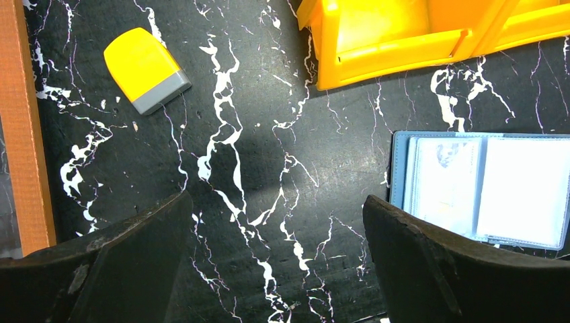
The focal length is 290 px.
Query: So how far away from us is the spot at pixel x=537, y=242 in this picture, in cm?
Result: Its depth is about 25.6cm.
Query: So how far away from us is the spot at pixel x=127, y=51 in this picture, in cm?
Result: Its depth is about 20.3cm.
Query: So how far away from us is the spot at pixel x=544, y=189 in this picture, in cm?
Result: Its depth is about 24.8cm.
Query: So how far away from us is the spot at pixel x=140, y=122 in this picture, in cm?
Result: Its depth is about 23.2cm.
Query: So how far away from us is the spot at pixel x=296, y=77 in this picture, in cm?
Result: Its depth is about 23.9cm.
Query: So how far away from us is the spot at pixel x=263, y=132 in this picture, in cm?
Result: Its depth is about 24.3cm.
